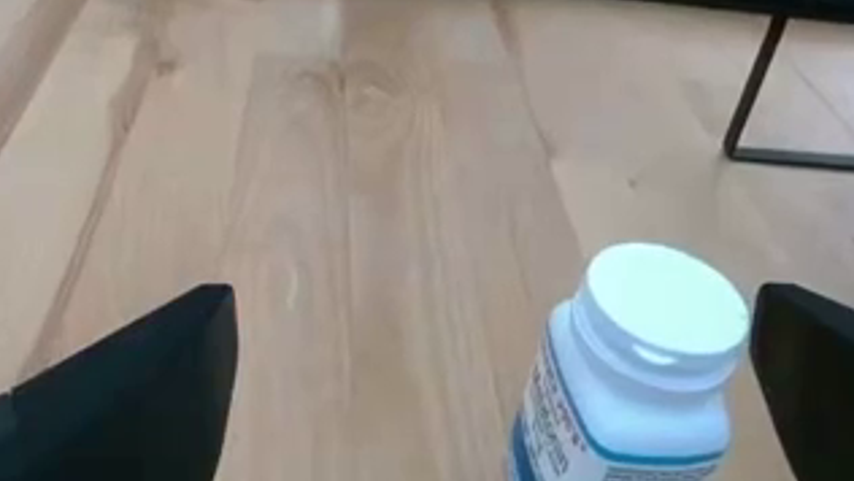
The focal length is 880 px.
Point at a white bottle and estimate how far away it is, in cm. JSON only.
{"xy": [617, 447], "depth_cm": 19.8}
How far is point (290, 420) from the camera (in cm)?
26.0
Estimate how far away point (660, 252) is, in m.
0.215
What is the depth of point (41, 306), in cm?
28.4
